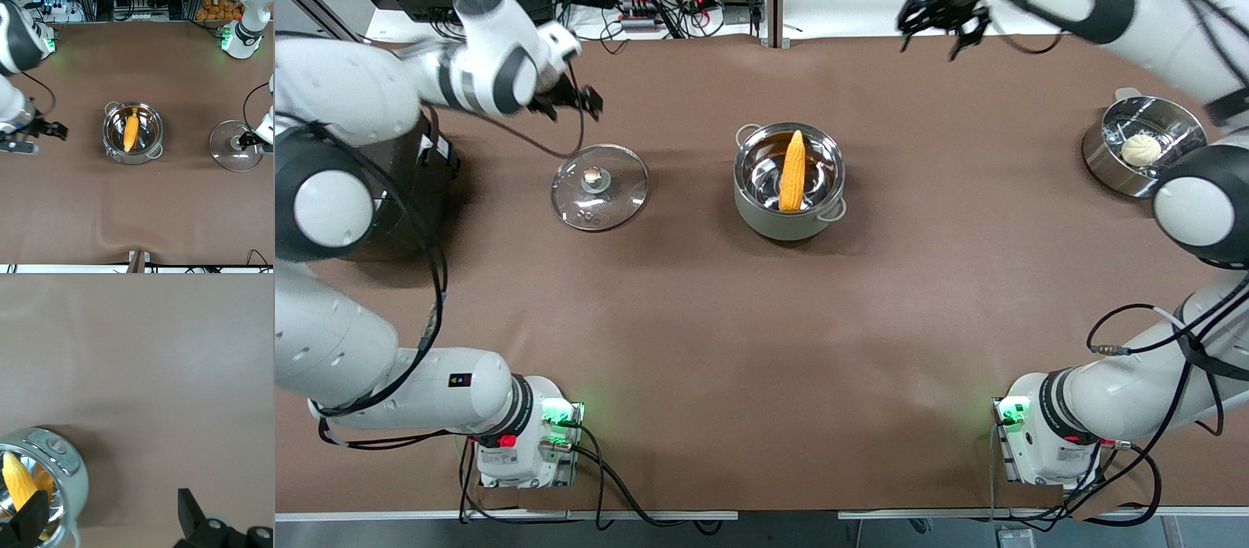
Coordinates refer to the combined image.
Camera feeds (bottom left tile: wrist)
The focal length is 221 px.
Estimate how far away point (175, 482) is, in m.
0.49
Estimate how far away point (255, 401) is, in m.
0.45
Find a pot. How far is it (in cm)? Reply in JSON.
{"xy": [73, 485], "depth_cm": 41.3}
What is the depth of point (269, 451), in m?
0.46
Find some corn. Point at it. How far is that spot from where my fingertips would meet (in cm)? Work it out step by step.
Where the fingertips would meet: at (114, 492), depth ≈ 16.4 cm
Corn: at (20, 483), depth ≈ 39.6 cm
Forward = object depth − fingertip depth = 39.6 − 16.4 = 23.2 cm
Right of the fingertips ≈ -18.6 cm
Down from the fingertips ≈ 6.9 cm
Straight-line distance = √(forward² + right² + down²) = √(23.2² + (-18.6)² + 6.9²) = 30.5 cm
